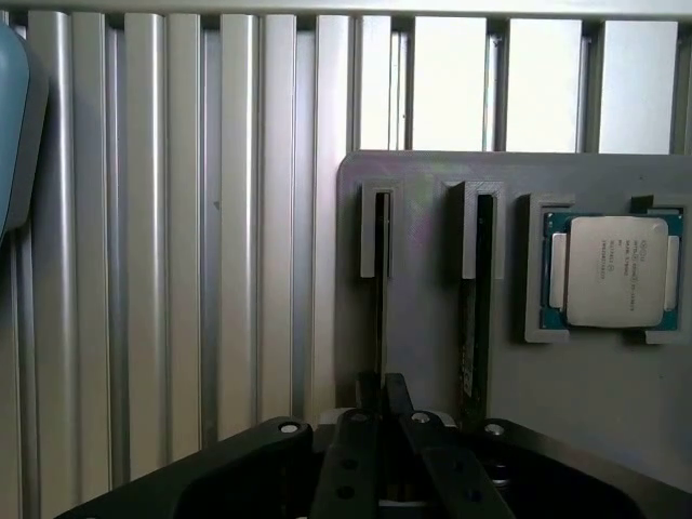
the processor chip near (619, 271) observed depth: 15.9 centimeters
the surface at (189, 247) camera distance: 18.3 centimeters
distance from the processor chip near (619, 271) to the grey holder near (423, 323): 7.6 centimeters
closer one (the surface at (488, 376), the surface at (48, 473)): the surface at (488, 376)
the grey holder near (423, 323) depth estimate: 17.5 centimeters
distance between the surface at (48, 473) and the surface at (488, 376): 19.3 centimeters
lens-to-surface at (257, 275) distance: 18.4 centimeters
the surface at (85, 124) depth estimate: 18.0 centimeters
